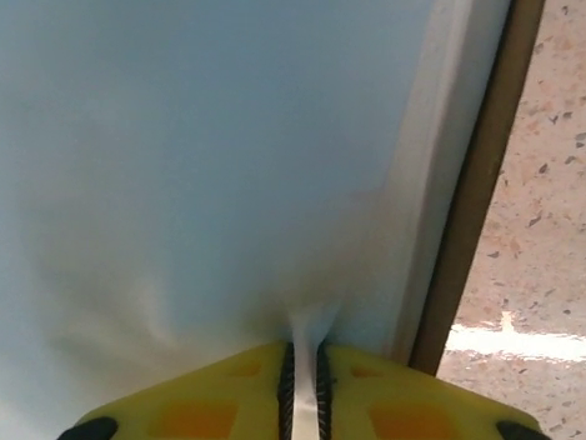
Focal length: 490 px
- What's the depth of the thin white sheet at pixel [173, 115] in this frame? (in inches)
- Around 5.0 inches.
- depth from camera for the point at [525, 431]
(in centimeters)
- It's about 6.2 centimeters away.
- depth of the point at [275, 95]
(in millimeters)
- It's roughly 119 millimeters from the lens.
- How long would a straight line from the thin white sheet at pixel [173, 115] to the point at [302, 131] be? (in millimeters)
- About 35 millimeters apart.
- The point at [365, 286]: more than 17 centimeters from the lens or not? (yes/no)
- no
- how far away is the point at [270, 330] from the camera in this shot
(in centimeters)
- 14.2 centimeters, roughly.
